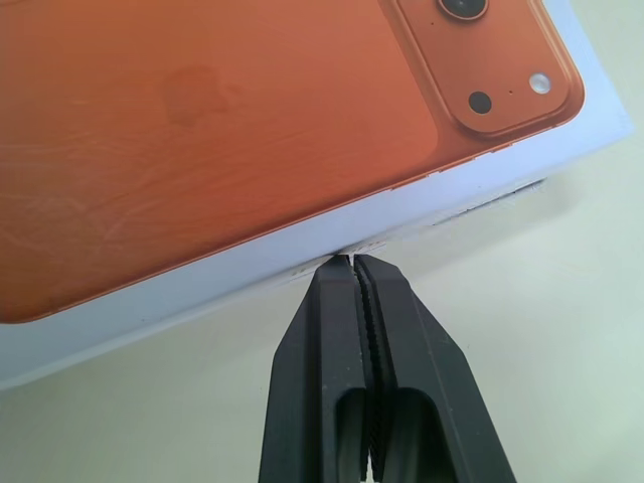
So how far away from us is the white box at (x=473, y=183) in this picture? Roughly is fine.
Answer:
~4 inches
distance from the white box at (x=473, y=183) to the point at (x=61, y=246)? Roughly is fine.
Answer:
~4 inches
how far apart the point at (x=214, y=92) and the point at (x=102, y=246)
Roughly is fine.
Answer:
~2 inches
